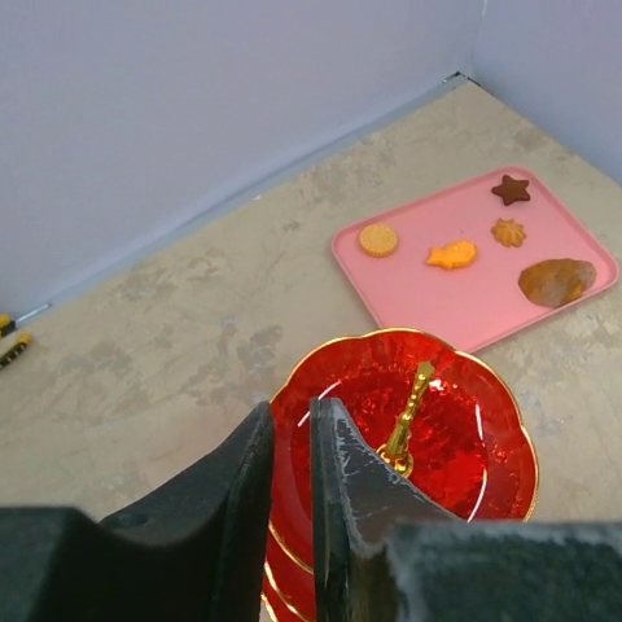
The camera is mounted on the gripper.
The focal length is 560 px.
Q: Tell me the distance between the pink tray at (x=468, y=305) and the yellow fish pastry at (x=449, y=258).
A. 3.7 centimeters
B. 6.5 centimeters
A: B
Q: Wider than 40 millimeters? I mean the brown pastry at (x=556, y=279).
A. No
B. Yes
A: B
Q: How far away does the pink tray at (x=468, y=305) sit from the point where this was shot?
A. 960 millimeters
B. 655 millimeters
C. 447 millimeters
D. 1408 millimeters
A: B
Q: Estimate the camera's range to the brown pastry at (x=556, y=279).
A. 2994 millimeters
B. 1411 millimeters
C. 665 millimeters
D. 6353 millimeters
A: C
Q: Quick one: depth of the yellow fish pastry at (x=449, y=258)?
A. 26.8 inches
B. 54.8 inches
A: A
